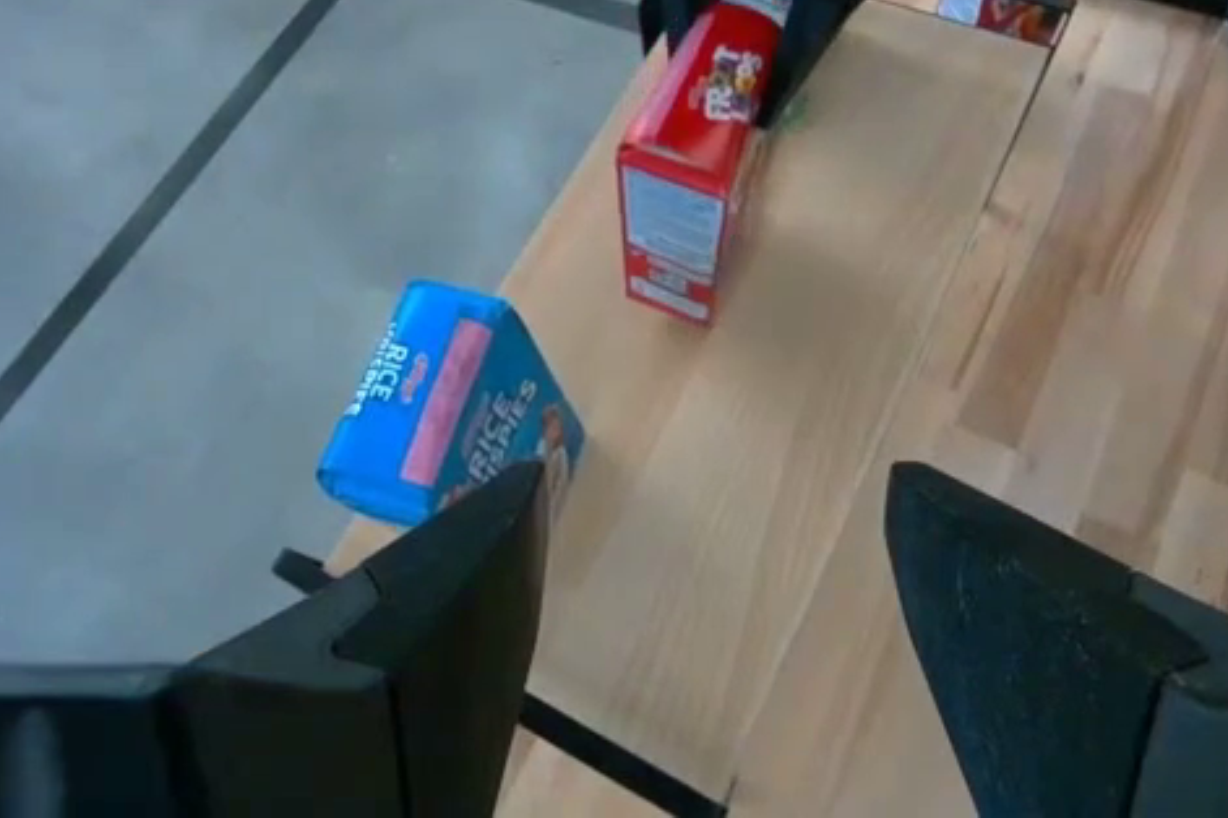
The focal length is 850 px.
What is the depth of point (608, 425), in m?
0.381
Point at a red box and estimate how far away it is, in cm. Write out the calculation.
Position in the image: (689, 139)
Edge pixels: (620, 142), (747, 171)
Span in pixels = sqrt((747 - 620)^2 + (171 - 142)^2) = 130 px
Physical span: about 4.4 cm
Depth = focal length * physical span / span in pixels = 850 * 4.4 / 130 = 28.8 cm
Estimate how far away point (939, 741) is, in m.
0.445
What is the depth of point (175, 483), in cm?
147.1
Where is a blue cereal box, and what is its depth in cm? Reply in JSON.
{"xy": [457, 412], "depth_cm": 26.1}
